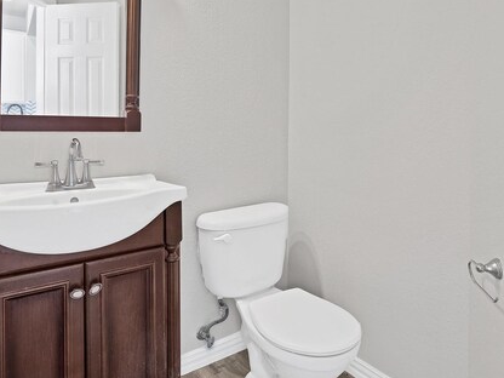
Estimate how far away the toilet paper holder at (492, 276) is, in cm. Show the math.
Edges: (496, 257), (496, 304)
True size: about 13.2 cm
Size in the image = 304 - 257 = 47 px
Focal length: about 380 px
Depth = focal length * true size / size in the image = 380 * 13.2 / 47 = 106.7 cm
